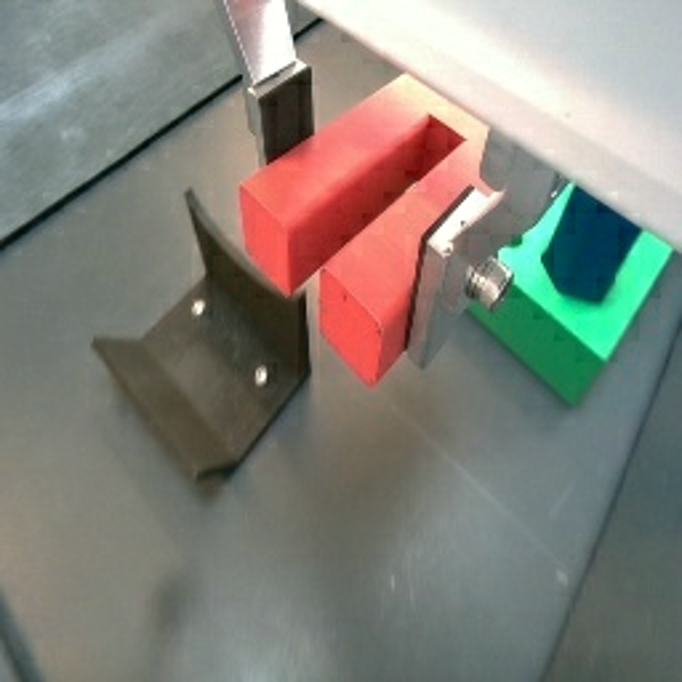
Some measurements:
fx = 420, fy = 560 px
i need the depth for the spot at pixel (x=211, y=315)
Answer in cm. about 34.5 cm
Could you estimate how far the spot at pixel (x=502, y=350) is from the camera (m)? about 0.337 m
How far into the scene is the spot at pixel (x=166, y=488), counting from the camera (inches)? about 11.4 in
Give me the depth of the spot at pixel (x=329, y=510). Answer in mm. about 282 mm
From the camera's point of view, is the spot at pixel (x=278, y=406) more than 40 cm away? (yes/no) no
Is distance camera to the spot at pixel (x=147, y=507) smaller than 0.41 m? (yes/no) yes
